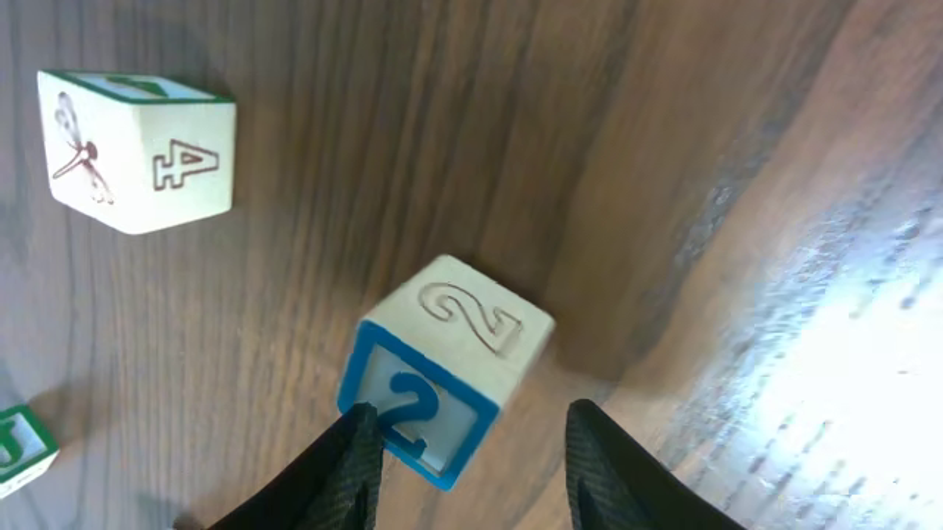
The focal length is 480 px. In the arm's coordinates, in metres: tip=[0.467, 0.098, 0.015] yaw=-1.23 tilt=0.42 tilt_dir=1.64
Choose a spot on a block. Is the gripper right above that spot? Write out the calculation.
Block: at (453, 336)
Going straight down, the gripper lands at: (465, 438)
Offset right in the picture ~ -0.004 m
Offset up in the picture ~ 0.022 m
Picture right, in the arm's axes = (cos(yaw), sin(yaw)) = (cos(-1.23), sin(-1.23)) = (0.334, -0.942)
Picture up, in the arm's axes = (-sin(yaw), cos(yaw)) = (0.942, 0.334)
Move = offset right * picture right + offset up * picture up = -0.004 * (0.334, -0.942) + 0.022 * (0.942, 0.334) = (0.019, 0.011) m
Target = tip + move = (0.467, 0.098) + (0.019, 0.011) = (0.486, 0.109) m
Distance to move = sqrt(0.019**2 + 0.011**2) = 0.022 m
Lined up (within 0.02 m)? 0.022 >= 0.02, so no
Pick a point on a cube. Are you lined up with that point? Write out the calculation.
Cube: at (27, 443)
Going straight down, the gripper lands at: (465, 438)
Offset right in the picture ~ -0.232 m
Offset up in the picture ~ -0.088 m
Picture right, in the arm's axes = (cos(yaw), sin(yaw)) = (cos(-1.23), sin(-1.23)) = (0.334, -0.942)
Picture up, in the arm's axes = (-sin(yaw), cos(yaw)) = (0.942, 0.334)
Move = offset right * picture right + offset up * picture up = -0.232 * (0.334, -0.942) + (-0.088) * (0.942, 0.334) = (-0.160, 0.189) m
Target = tip + move = (0.467, 0.098) + (-0.160, 0.189) = (0.307, 0.287) m
Distance to move = sqrt((-0.160)**2 + 0.189**2) = 0.248 m
Lined up (within 0.02 m)? 0.248 >= 0.02, so no
